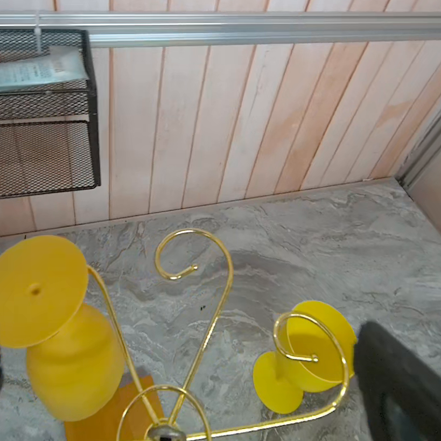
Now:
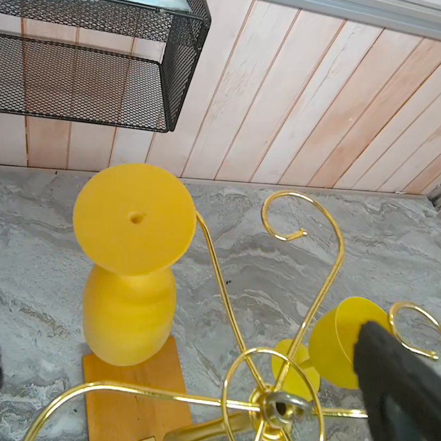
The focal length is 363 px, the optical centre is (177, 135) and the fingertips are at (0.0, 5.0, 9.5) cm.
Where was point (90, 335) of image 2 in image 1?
[42, 398]
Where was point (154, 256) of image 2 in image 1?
[49, 323]
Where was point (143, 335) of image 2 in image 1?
[87, 388]
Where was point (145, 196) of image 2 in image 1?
[41, 267]
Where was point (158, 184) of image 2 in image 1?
[52, 254]
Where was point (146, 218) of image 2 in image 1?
[44, 288]
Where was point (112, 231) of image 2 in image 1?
[13, 307]
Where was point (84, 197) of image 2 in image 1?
out of view
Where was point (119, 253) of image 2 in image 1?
[17, 329]
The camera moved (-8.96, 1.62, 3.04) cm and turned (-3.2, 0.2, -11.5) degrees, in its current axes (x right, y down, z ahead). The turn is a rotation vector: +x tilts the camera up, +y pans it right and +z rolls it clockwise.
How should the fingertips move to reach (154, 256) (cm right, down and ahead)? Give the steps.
Match in image 1: (49, 323)
Lens distortion: small
Without the rotation = (49, 323) rotated by (3.2, -0.2, 11.5) degrees = (19, 270)
Parallax in x = 19 − 154 = -135 px
Pixels from centre = 19 − 177 = -158 px
Depth = (focal length × move right − pixels from centre × move ahead) ÷ parallax = (363 × (-8.96) − (-158) × 3.04) ÷ (-135) = (-3252.48 − (-480.32)) ÷ (-135) = -2772.16 ÷ (-135) = 20.5 cm
Right of the camera ≈ -1.3 cm
Down from the camera ≈ 6.3 cm
From the fingertips = (right, down, depth) − fingertips = (-1.3, 6.3, 20.5) − (0.0, 5.0, 9.5) = (-1.3, 1.3, 11.0) cm
Between the fingers? no
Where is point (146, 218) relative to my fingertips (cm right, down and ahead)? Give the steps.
Match in image 1: (44, 288)
Lens distortion: small
Without the rotation = (44, 288) rotated by (3.2, -0.2, 11.5) degrees = (20, 236)
Parallax in x = 20 − 146 = -126 px
Pixels from centre = 20 − 177 = -157 px
Depth = (focal length × move right − pixels from centre × move ahead) ÷ parallax = (363 × (-8.96) − (-157) × 3.04) ÷ (-126) = (-3252.48 − (-477.28)) ÷ (-126) = -2775.2 ÷ (-126) = 22.0 cm
Right of the camera ≈ -1.9 cm
Down from the camera ≈ 4.7 cm
From the fingertips = (right, down, depth) − fingertips = (-1.9, 4.7, 22.0) − (0.0, 5.0, 9.5) = (-1.9, -0.3, 12.5) cm
Between the fingers? no
